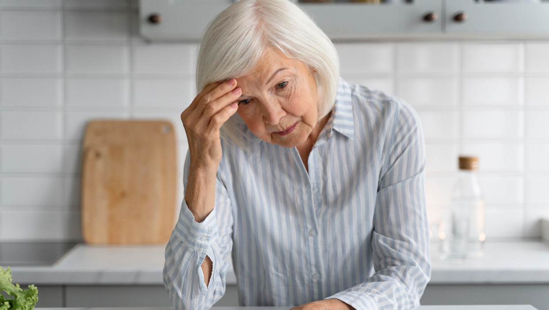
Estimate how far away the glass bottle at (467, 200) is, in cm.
165.7
